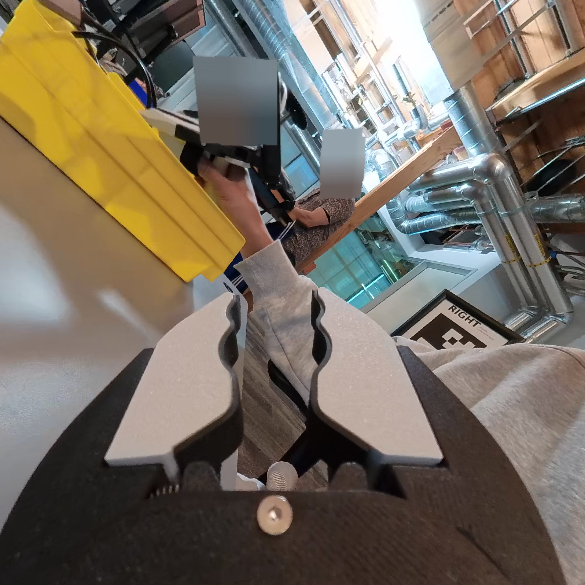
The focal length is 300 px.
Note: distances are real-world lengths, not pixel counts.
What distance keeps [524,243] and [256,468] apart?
8.813 feet

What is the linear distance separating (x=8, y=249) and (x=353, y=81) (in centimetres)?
502.0

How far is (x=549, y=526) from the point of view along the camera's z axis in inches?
8.47

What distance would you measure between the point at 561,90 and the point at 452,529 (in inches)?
116.22

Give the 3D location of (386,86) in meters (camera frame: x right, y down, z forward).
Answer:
(1.104, -2.434, 3.790)

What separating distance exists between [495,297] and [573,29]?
207.2 cm

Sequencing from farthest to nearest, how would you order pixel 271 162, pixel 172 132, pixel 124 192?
pixel 271 162, pixel 172 132, pixel 124 192

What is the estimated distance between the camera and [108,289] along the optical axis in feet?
0.771

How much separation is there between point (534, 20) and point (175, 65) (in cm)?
477.4

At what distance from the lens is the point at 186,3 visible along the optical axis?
114.7cm

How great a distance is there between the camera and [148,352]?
0.292 ft

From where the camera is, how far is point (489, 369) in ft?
1.151

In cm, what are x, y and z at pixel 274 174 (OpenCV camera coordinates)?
(-2.7, -15.5, 40.7)

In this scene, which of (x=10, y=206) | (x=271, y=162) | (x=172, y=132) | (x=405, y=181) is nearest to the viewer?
(x=10, y=206)

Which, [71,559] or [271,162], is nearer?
[71,559]

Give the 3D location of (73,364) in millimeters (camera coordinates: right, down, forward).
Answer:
(-121, 40, 154)

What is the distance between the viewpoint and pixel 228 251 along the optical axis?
390 mm

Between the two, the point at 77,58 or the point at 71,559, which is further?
the point at 77,58

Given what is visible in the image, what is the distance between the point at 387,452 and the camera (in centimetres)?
6.2

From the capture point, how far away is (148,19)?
3.583ft

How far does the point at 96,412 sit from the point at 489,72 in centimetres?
389.1

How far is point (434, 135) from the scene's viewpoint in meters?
3.424

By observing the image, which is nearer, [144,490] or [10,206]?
[144,490]
